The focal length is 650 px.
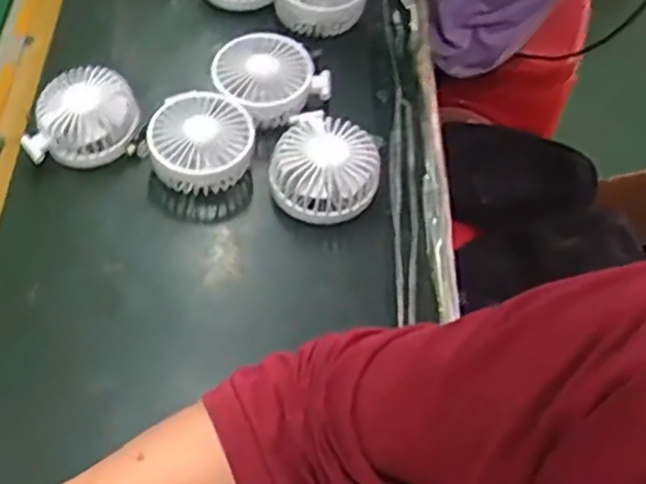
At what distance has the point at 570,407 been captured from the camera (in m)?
0.247

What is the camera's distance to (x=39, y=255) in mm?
500

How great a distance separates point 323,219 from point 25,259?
248mm

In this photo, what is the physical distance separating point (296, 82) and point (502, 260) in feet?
1.066

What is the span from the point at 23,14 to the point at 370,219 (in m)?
0.432

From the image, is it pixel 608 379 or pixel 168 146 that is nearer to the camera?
pixel 608 379

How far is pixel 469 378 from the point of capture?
0.279m

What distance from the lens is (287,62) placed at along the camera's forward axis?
58.9cm

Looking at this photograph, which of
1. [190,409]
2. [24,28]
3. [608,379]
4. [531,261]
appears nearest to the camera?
[608,379]

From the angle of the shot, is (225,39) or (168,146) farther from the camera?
(225,39)

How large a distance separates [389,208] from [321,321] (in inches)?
4.55

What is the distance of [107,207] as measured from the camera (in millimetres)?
533

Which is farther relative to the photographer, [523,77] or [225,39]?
[523,77]

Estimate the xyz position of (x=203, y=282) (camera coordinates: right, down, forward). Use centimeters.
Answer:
(-10.0, 3.4, 52.3)

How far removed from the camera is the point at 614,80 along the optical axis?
142.5 cm

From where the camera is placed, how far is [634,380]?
233mm

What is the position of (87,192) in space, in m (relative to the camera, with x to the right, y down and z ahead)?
(-0.206, -0.044, 0.540)

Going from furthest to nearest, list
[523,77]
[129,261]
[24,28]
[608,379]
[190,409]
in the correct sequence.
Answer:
[523,77]
[24,28]
[129,261]
[190,409]
[608,379]

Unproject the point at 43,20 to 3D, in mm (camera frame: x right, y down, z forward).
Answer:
(-292, -233, 640)

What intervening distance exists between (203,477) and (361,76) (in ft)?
1.446

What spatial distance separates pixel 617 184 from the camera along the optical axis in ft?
3.697

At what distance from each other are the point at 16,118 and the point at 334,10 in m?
0.319

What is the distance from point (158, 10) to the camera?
2.255ft
